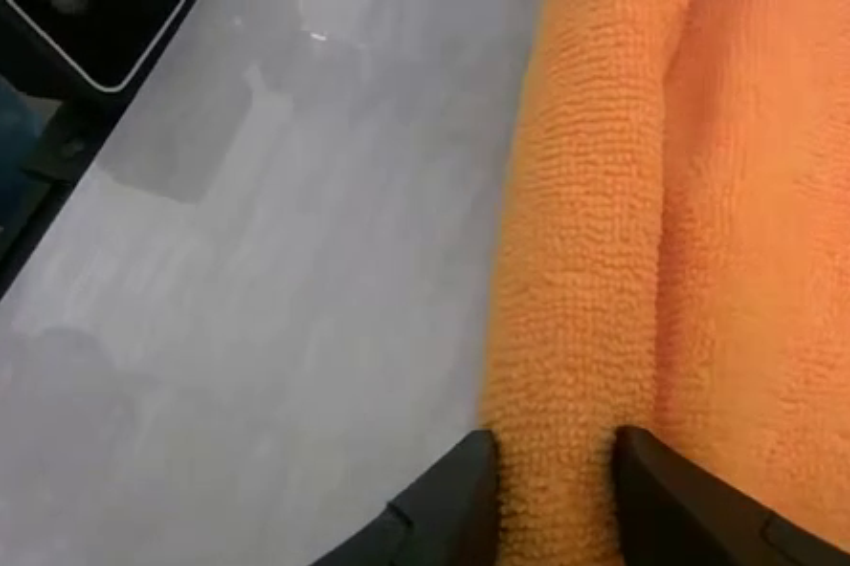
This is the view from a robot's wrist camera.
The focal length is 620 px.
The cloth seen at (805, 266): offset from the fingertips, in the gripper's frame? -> Right 1.8 in, up 1.2 in, forward 0.7 in.
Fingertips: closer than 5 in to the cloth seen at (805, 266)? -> Yes.
